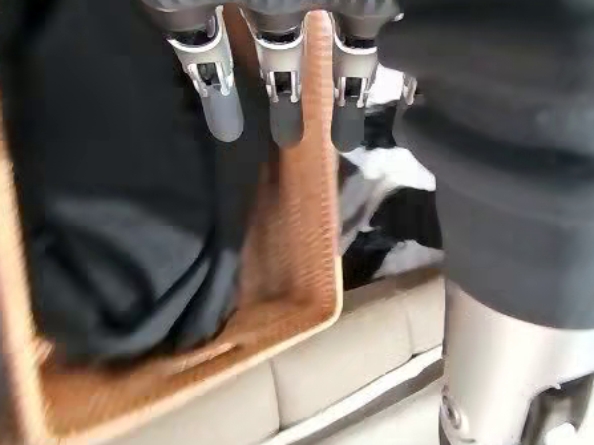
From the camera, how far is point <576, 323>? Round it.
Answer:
7cm
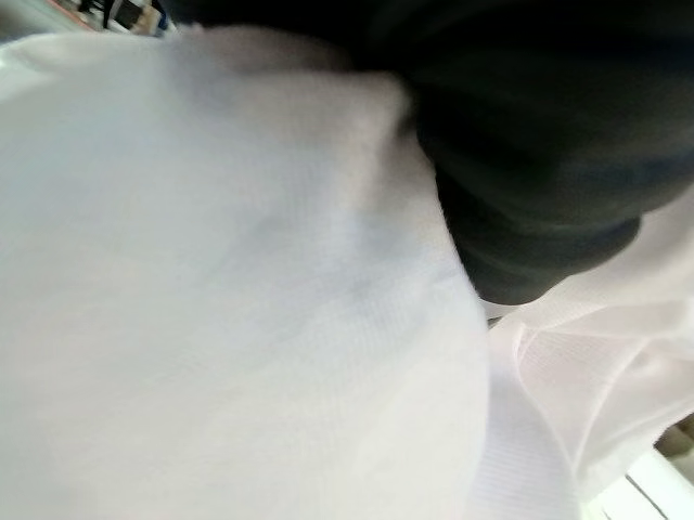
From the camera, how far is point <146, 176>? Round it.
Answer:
6cm
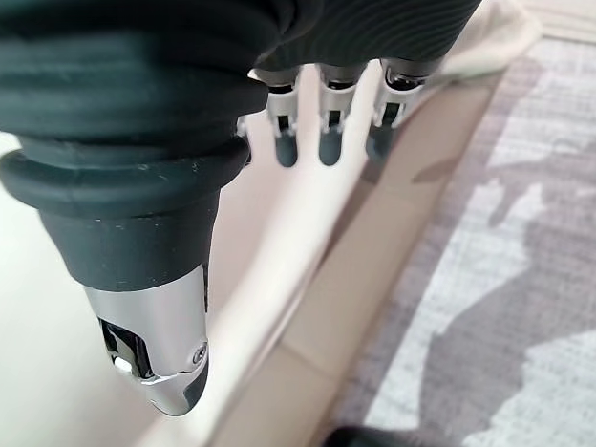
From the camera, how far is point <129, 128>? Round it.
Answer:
4cm
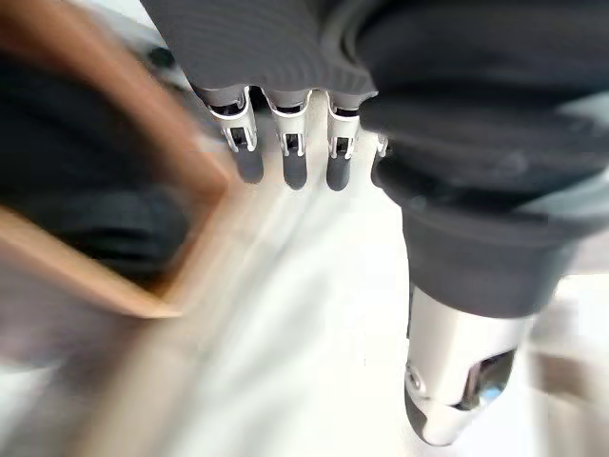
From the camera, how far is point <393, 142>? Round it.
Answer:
7cm
